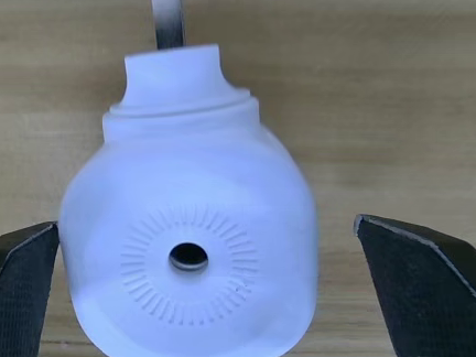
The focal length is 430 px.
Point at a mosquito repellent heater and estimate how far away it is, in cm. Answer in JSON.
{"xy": [188, 257], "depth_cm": 9.6}
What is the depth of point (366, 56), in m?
0.110
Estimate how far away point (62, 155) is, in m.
0.126
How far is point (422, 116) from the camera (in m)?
0.113
